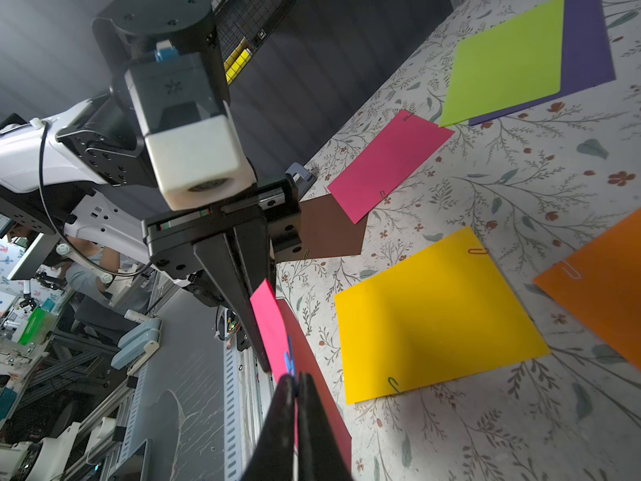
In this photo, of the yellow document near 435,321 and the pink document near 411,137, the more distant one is the pink document.
